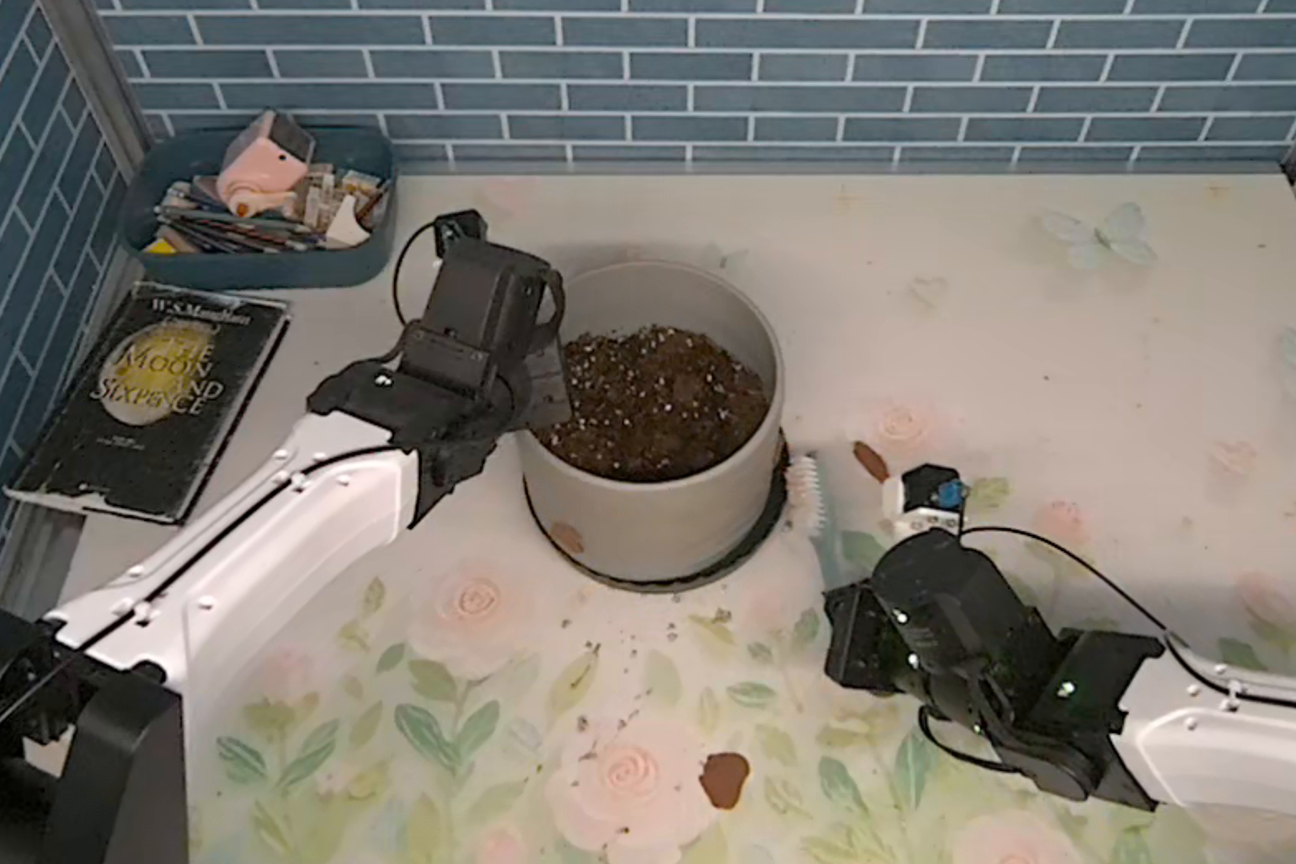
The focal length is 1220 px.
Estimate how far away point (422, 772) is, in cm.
86.0
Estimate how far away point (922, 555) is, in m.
0.70
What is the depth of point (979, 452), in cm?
100.7
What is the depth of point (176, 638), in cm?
46.5
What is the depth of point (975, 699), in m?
0.69
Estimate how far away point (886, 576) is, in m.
0.70
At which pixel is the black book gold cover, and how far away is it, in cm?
(138, 432), 101.2 cm
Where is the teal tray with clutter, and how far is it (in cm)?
(264, 202), 113.3 cm
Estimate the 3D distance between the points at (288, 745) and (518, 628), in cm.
18.0
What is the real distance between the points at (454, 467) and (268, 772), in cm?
37.7
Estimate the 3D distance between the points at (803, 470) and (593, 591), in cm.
18.6
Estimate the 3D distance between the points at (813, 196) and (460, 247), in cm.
60.1
